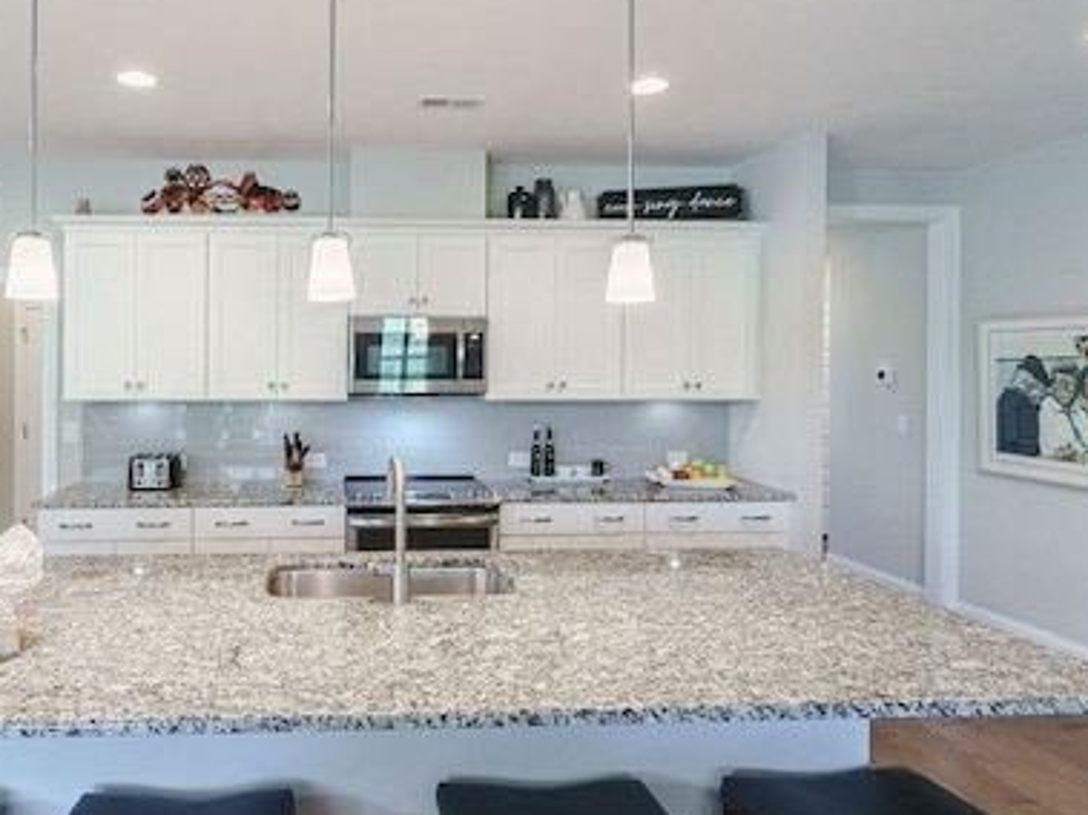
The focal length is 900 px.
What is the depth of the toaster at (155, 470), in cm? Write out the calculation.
Opposite edges: (127, 472), (184, 472)
Physical size ≈ 28.3 cm
Size in pixels = 184 - 127 = 57 px
Distance = focal length · physical size / size in pixels = 900 · 28.3 / 57 = 446.8 cm
